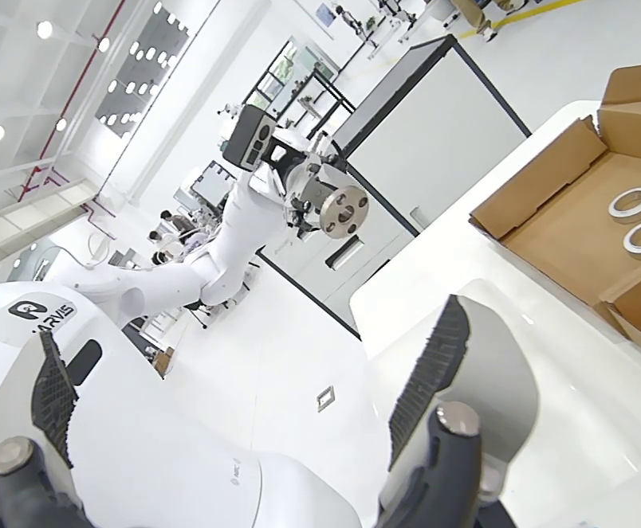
<question>Checking: how far is the bushing at (343, 211) from my camera right now? Round it. Use a full sentence.</question>
<answer>From the viewpoint of this photo, the bushing at (343, 211) is 0.4 m away.</answer>
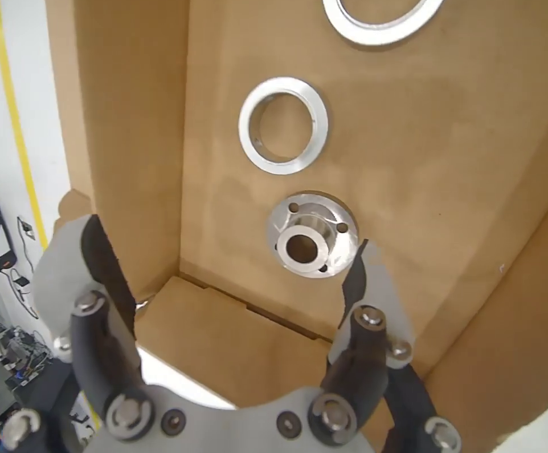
<question>Checking: how far is pixel (369, 271) from my camera right now? Round it. Use a full sentence.</question>
<answer>From the viewpoint of this photo, pixel (369, 271) is 0.1 m away.</answer>
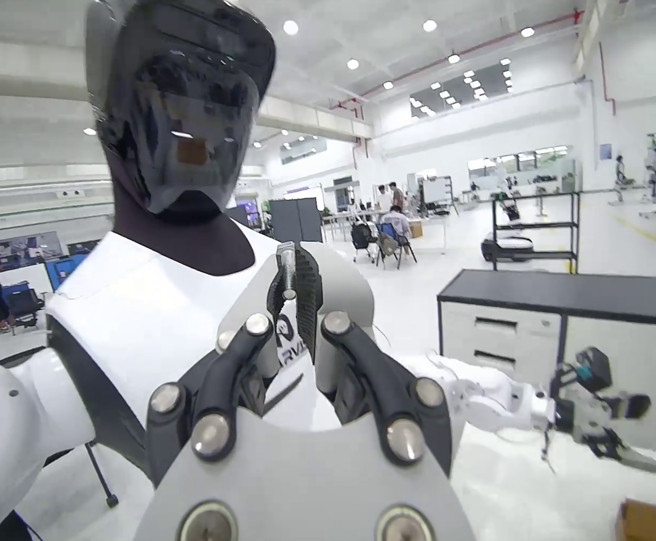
<question>Checking: how far is pixel (286, 208) from my camera right now? Round it. Use a full sentence.</question>
<answer>From the viewpoint of this photo, pixel (286, 208) is 4.2 m away.</answer>
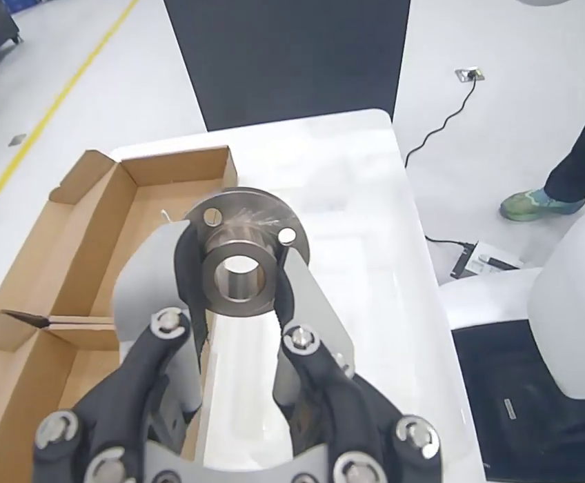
<question>Checking: how far is the black floor mat at (281, 14) from my camera right now? Round it. Use a full sentence.</question>
<answer>From the viewpoint of this photo, the black floor mat at (281, 14) is 1.0 m away.</answer>
